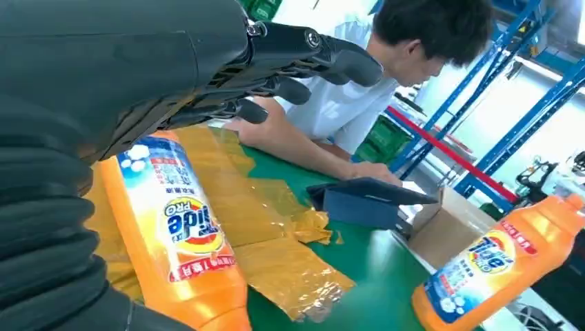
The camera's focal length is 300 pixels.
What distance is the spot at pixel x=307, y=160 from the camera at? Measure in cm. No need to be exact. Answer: 66 centimeters.
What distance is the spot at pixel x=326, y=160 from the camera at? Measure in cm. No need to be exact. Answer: 68 centimeters.
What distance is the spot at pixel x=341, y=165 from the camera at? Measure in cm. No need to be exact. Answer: 69 centimeters.
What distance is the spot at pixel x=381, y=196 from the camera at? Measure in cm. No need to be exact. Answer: 57 centimeters.
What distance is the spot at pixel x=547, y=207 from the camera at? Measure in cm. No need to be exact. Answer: 38 centimeters.
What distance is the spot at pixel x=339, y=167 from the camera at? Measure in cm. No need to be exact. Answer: 69 centimeters.
